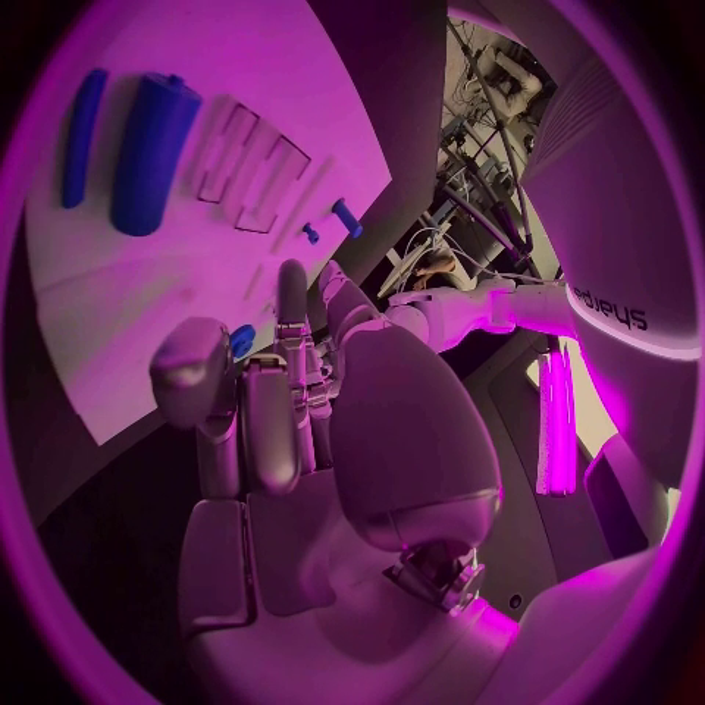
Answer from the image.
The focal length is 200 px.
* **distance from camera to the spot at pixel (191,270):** 136 mm
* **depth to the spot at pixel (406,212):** 480 mm
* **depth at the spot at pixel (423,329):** 340 mm
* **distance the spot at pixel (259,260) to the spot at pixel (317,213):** 83 mm
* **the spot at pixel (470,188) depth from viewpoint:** 1079 mm
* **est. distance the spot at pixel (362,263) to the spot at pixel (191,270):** 480 mm
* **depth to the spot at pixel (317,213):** 214 mm
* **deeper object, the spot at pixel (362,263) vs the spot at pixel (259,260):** the spot at pixel (362,263)
